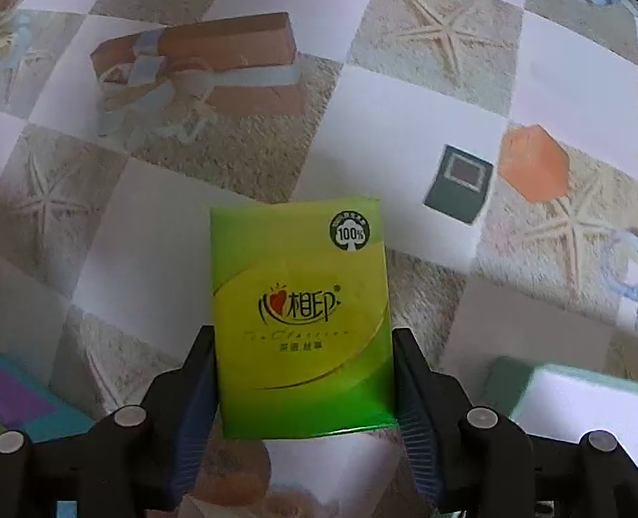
**Question:** How much is the distance from pixel [248, 341] to pixel [336, 516]? [mm] A rough figure will do.
**Answer:** I'd say 81 millimetres.

**Question:** Between the mint-rimmed white box @ [630, 422] and the green tissue pack @ [301, 318], which is further from where the shot was taken?
**Answer:** The mint-rimmed white box is further.

**Question:** Depth estimate for pixel [497, 70], please. [mm] A rough figure will do.
**Answer:** The depth is 148 millimetres.

**Question:** Tell me which of pixel [248, 341] and pixel [278, 444] is more distant from the lens.
**Answer:** Pixel [278, 444] is the farther one.

**Question:** How far is it from the green tissue pack @ [301, 318] over to the mint-rimmed white box @ [630, 422]? [mm] A rough figure will do.
**Answer:** About 141 millimetres.

